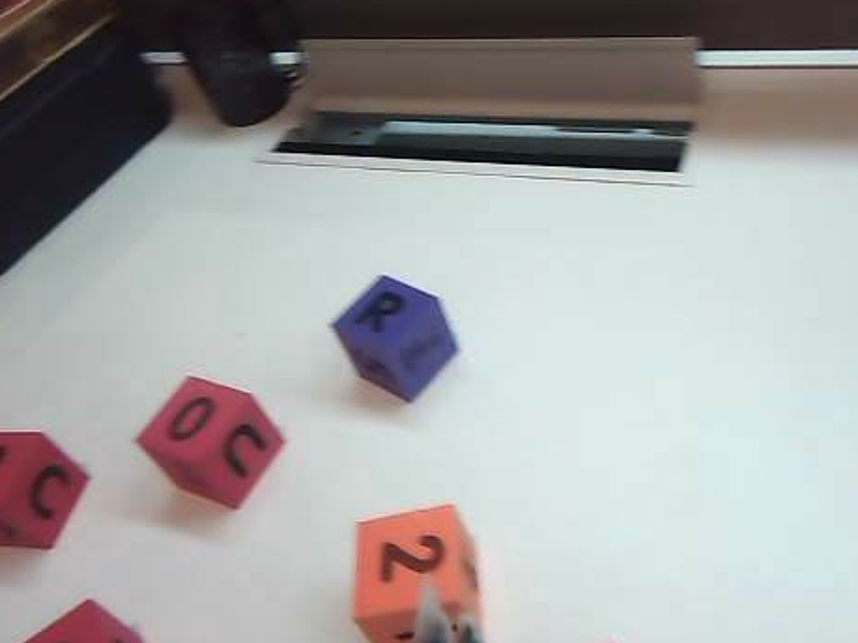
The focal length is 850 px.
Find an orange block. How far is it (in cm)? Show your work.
Location: (414, 546)
Edge pixels: (355, 594), (475, 572)
Span in the image = sqrt((475 - 355)^2 + (594 - 572)^2) = 122 px
Physical span ≈ 5.7 cm
Distance = focal length * physical span / span in the image = 850 * 5.7 / 122 = 39.7 cm
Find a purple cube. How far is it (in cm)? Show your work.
Location: (397, 337)
Edge pixels: (359, 298), (435, 373)
Span in the image = sqrt((435 - 359)^2 + (373 - 298)^2) = 107 px
Physical span ≈ 6.7 cm
Distance = focal length * physical span / span in the image = 850 * 6.7 / 107 = 53.2 cm
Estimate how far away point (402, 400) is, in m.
0.54
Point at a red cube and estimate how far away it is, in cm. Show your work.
Location: (210, 438)
Edge pixels: (169, 402), (259, 477)
Span in the image = sqrt((259 - 169)^2 + (477 - 402)^2) = 117 px
Physical span ≈ 6.9 cm
Distance = focal length * physical span / span in the image = 850 * 6.9 / 117 = 50.1 cm
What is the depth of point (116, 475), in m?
0.54
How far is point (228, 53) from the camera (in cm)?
76.4
